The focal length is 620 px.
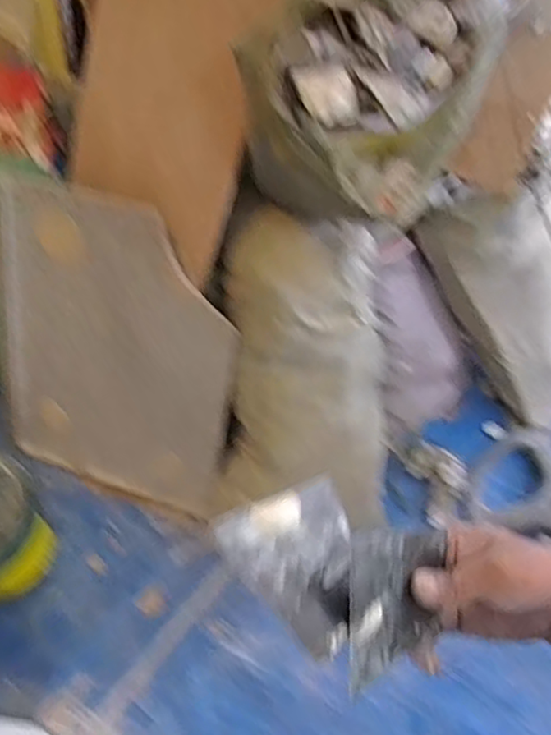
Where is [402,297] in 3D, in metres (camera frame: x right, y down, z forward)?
(0.326, -0.178, 1.614)

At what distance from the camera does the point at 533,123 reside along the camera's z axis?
138.8 cm

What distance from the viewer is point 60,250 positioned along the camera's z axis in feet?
4.498

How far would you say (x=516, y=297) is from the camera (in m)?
1.579

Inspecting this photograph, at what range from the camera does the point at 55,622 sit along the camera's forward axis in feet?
4.832

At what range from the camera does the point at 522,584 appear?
1.362 ft

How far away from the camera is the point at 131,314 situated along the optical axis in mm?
1413

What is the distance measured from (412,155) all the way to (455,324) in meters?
0.837

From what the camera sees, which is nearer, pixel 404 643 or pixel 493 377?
pixel 404 643

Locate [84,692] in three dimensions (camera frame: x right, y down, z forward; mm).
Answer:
(-443, 756, 1385)

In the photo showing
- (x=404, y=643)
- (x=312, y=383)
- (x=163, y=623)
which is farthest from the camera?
(x=163, y=623)

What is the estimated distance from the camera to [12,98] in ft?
4.930

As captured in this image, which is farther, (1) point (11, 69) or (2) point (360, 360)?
(1) point (11, 69)

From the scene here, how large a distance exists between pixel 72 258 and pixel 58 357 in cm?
27.9

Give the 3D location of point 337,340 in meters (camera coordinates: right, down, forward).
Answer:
(0.127, -0.055, 1.275)

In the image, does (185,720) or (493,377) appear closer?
(185,720)

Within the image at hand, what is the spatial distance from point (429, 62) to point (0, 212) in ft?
3.102

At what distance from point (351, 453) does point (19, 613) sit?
2.970 feet

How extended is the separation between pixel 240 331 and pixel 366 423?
0.364 meters

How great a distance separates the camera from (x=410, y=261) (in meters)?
1.561

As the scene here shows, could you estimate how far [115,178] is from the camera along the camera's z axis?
1362mm

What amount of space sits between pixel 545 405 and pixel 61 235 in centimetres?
136.0

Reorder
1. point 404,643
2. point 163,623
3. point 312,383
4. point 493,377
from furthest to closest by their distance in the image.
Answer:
point 493,377, point 163,623, point 312,383, point 404,643
